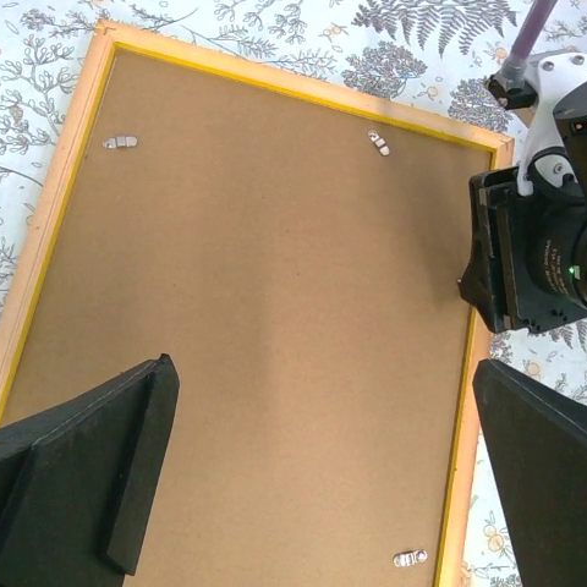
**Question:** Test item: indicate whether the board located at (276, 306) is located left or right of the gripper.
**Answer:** left

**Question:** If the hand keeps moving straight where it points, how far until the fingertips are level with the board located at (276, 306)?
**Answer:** 16.5cm

